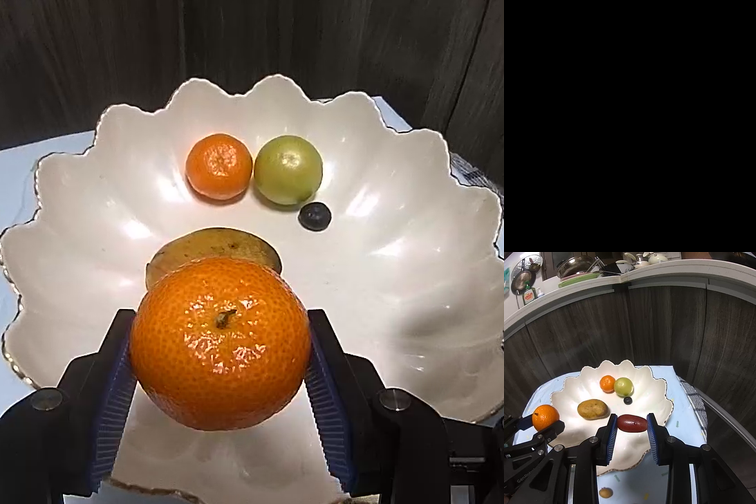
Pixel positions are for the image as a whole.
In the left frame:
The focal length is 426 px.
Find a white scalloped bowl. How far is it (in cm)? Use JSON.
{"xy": [397, 293], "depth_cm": 25.2}
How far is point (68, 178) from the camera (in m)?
0.253
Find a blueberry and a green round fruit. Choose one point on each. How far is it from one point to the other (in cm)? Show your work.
Blueberry: pixel (315, 214), depth ~ 28.5 cm
Green round fruit: pixel (288, 169), depth ~ 27.6 cm
Offset across the image ~ 3.6 cm
Depth offset = 28.5 - 27.6 = 0.9 cm
Distance = sqrt(offset across the image**2 + depth offset**2) = sqrt(3.6**2 + 0.9**2) = 3.7 cm
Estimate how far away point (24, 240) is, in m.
0.212
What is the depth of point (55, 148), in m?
0.361
